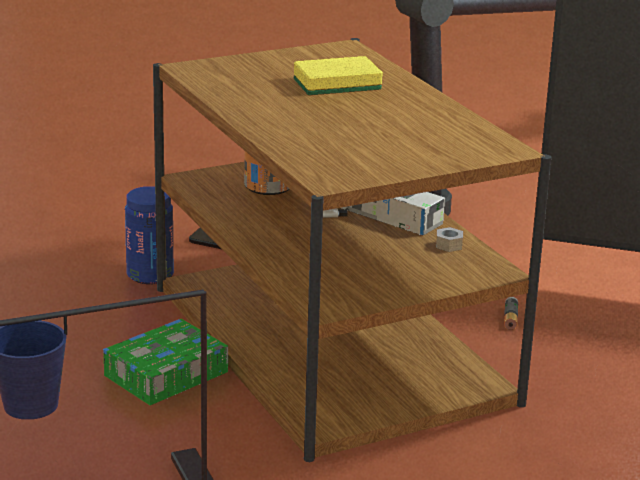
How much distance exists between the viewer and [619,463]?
5.855 ft

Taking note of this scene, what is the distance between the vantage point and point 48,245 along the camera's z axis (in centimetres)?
226.9

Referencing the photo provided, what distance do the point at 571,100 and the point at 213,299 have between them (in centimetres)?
55.9

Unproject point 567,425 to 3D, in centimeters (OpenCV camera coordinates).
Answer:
(30.2, 22.7, 185.7)

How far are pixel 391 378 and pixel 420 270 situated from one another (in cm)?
16.1

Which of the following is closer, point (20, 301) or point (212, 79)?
point (212, 79)

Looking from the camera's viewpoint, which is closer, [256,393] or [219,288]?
[256,393]

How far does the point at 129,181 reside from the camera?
2.50 metres

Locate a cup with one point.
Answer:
(31, 375)

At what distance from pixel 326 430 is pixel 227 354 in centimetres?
20.2

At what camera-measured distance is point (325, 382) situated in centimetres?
189.8

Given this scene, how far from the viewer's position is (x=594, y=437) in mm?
1834

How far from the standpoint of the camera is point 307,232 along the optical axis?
192.2cm

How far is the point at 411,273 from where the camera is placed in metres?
1.83

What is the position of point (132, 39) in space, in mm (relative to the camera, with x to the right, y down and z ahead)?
(-391, -418, 3169)

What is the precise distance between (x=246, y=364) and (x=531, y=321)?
1.203 feet

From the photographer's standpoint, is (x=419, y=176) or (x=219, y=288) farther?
(x=219, y=288)

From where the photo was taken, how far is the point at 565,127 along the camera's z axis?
208.2cm

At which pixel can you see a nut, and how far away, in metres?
(449,239), 1.875 metres
